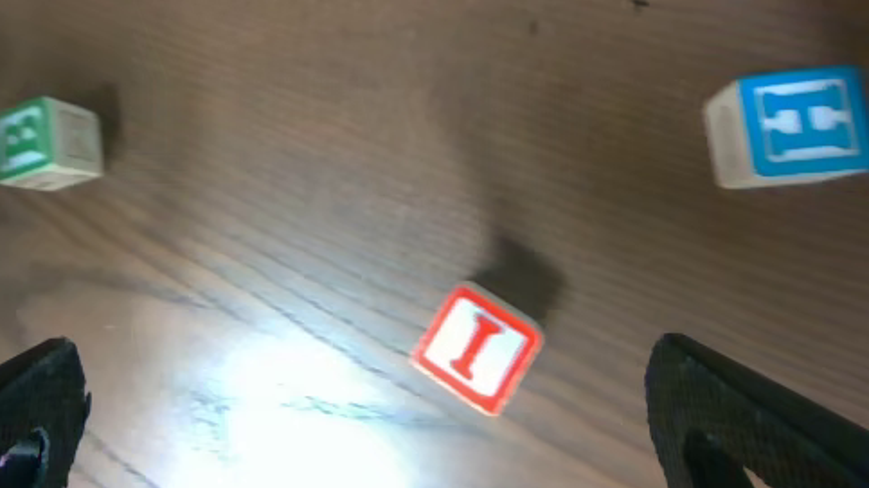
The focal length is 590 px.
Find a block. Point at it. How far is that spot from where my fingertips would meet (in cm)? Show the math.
Where the fingertips would meet: at (354, 385), depth ~ 9.5 cm
Block: at (787, 119), depth ~ 16.7 cm
Ahead = object depth - fingertip depth = 16.7 - 9.5 = 7.2 cm
Right of the fingertips ~ 12.4 cm
Down from the fingertips ~ -4.9 cm
Total distance = sqrt(ahead**2 + right**2 + down**2) = sqrt(7.2**2 + 12.4**2 + (-4.9)**2) = 15.2 cm
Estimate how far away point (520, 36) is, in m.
0.219
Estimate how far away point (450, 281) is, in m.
0.213
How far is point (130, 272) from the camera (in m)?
0.247
